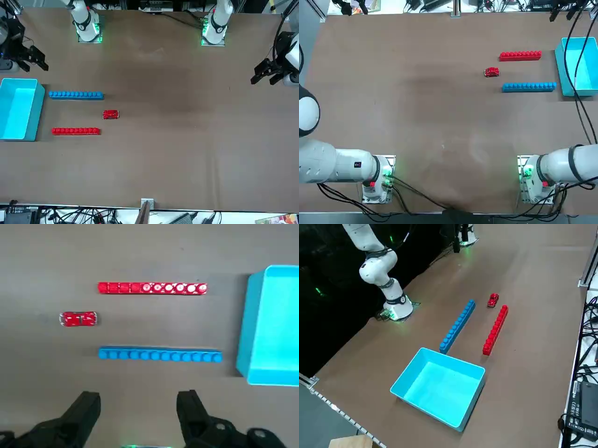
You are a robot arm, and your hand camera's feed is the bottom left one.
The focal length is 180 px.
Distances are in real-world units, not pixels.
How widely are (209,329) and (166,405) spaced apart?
0.991 feet

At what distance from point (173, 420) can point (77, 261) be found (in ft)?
2.02

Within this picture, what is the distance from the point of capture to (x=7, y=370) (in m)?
0.62

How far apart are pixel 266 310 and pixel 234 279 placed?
0.14m

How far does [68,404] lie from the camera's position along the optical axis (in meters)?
0.64

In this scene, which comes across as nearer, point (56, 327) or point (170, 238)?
point (170, 238)

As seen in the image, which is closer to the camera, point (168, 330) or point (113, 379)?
point (168, 330)

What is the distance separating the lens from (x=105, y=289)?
513 millimetres

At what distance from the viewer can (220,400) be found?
625 millimetres

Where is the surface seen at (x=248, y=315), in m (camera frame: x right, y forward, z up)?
(0.286, 0.525, 0.065)

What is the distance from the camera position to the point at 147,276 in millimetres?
545

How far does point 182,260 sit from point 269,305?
11.87 inches

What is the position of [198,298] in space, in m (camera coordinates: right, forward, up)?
(0.144, 0.555, 0.122)

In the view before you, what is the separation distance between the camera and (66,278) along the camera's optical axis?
21.72 inches

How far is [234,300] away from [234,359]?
0.631ft

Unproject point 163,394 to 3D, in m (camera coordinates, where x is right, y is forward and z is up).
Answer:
(0.044, 0.625, -0.198)

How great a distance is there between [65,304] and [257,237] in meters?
0.61

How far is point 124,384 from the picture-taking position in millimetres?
620

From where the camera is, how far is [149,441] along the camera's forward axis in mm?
665

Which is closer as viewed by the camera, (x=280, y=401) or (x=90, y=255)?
(x=90, y=255)

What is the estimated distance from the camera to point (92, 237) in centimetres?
52.5
